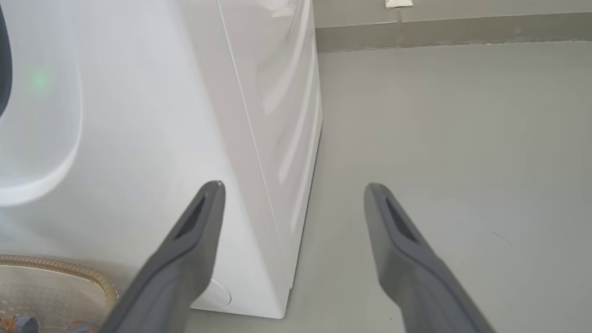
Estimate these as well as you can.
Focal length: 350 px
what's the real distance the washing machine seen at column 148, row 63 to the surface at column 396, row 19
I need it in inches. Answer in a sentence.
In the real scene, the washing machine seen at column 148, row 63 and the surface at column 396, row 19 are separated by 32.2 inches, point to point.
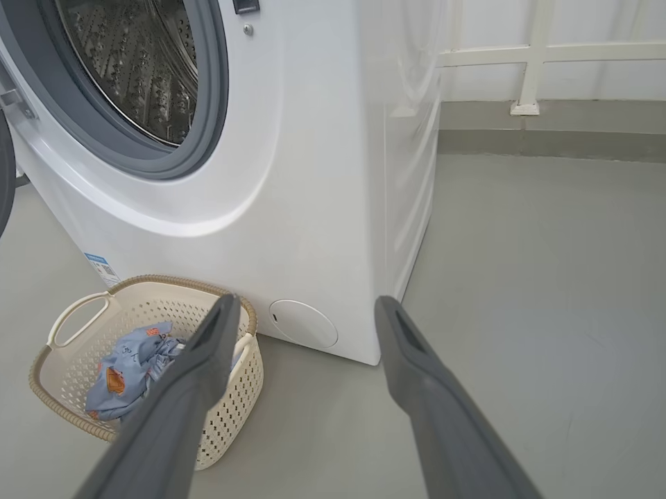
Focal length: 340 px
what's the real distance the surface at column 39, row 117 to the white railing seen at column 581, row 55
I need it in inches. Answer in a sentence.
In the real scene, the surface at column 39, row 117 and the white railing seen at column 581, row 55 are separated by 44.1 inches, point to point.
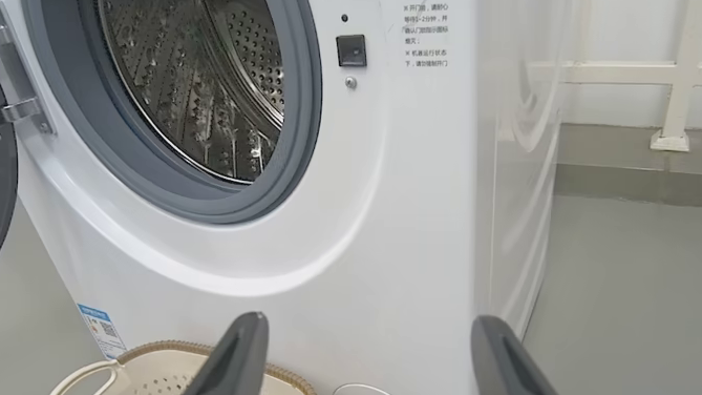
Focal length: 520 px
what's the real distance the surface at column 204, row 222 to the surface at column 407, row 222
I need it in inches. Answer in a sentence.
In the real scene, the surface at column 204, row 222 and the surface at column 407, row 222 are separated by 9.3 inches, point to point.
